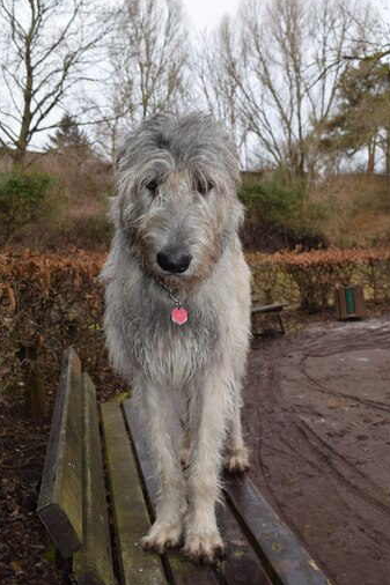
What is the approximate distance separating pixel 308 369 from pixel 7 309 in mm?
4948

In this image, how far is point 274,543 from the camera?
2.44m

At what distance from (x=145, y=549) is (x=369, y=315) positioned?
1078 cm

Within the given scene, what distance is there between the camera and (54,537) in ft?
6.13

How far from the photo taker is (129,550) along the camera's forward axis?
100 inches

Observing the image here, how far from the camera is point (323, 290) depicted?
1245 centimetres

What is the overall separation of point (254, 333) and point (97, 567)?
840cm

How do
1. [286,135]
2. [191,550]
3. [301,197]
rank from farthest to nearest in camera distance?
[286,135] → [301,197] → [191,550]

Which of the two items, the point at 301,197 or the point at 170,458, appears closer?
the point at 170,458

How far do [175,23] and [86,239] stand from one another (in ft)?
44.5

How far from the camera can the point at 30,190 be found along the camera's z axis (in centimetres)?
1615

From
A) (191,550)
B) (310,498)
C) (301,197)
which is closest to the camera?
(191,550)

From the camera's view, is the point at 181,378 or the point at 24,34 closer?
the point at 181,378

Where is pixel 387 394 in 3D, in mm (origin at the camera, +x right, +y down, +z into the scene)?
(2264, 1204, 6080)

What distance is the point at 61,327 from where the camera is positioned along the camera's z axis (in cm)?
523

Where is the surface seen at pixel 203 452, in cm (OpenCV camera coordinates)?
(4, 86, 278)

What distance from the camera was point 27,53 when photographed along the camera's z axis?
18596 millimetres

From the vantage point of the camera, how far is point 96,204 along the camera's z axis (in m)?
19.0

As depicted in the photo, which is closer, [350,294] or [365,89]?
[350,294]

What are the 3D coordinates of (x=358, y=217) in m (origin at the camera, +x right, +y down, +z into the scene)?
(7.52, -3.45, 23.52)

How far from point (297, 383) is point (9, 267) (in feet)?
13.7

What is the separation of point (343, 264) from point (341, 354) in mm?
4815

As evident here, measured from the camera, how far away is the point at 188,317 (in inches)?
107
